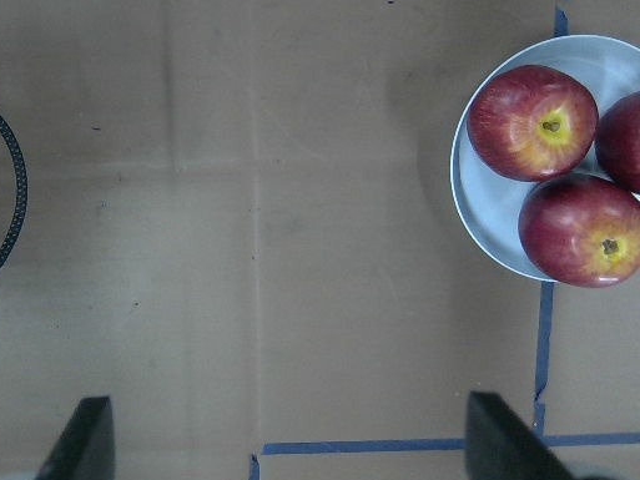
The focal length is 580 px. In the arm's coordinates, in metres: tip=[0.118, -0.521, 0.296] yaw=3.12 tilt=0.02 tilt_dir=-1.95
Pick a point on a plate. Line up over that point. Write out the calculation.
Plate: pixel (605, 62)
Where the gripper would land: (259, 241)
Error right in the picture ≈ 0.256 m
Error up in the picture ≈ 0.130 m
Picture right, in the arm's axes = (cos(yaw), sin(yaw)) = (cos(3.12), sin(3.12)) = (-1.000, 0.022)
Picture up, in the arm's axes = (-sin(yaw), cos(yaw)) = (-0.022, -1.000)
Move = error right · picture right + error up · picture up = 0.256 · (-1.000, 0.022) + 0.130 · (-0.022, -1.000) = (-0.259, -0.124) m
Target = tip + move = (0.118, -0.521) + (-0.259, -0.124) = (-0.141, -0.645) m
Length of the move = √((-0.259)² + (-0.124)²) = 0.287 m
Lined up before the move (within 0.02 m)? 0.287 ≥ 0.02, so no
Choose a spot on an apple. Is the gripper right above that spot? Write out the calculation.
Apple: pixel (533, 119)
Where the gripper would land: (259, 241)
Error right in the picture ≈ 0.176 m
Error up in the picture ≈ 0.088 m
Picture right, in the arm's axes = (cos(yaw), sin(yaw)) = (cos(3.12), sin(3.12)) = (-1.000, 0.022)
Picture up, in the arm's axes = (-sin(yaw), cos(yaw)) = (-0.022, -1.000)
Move = error right · picture right + error up · picture up = 0.176 · (-1.000, 0.022) + 0.088 · (-0.022, -1.000) = (-0.178, -0.084) m
Target = tip + move = (0.118, -0.521) + (-0.178, -0.084) = (-0.060, -0.605) m
Length of the move = √((-0.178)² + (-0.084)²) = 0.197 m
Lined up (within 0.02 m)? 0.197 ≥ 0.02, so no
